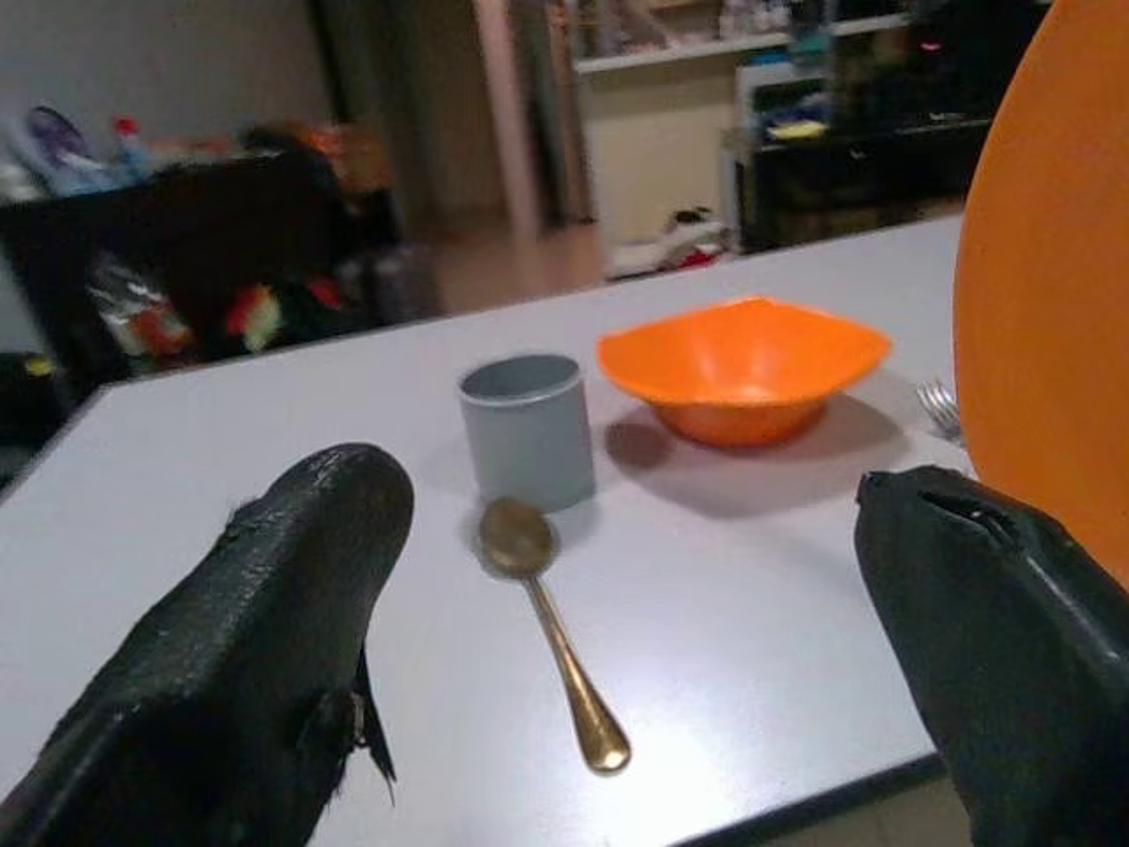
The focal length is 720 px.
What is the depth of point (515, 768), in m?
0.286
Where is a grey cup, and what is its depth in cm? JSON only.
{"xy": [524, 431], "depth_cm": 41.8}
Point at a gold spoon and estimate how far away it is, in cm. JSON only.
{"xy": [551, 637], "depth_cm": 34.5}
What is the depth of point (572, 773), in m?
0.280
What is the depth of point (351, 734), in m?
0.080
